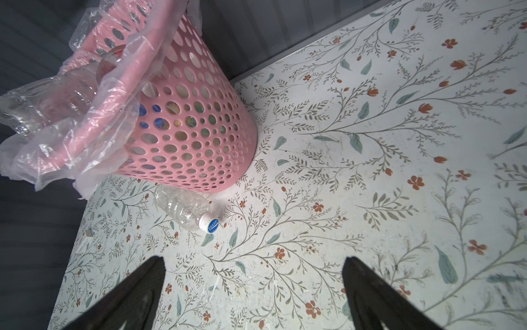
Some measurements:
If the bottle @ column 182, row 203 were moved to the opposite side of the gripper, would it then be to the left of the gripper from the camera's view?
=> No
If a spotlight crossed the photo starting at the left edge, would it light the bottle @ column 182, row 203 before or after lighting the centre?
=> Before
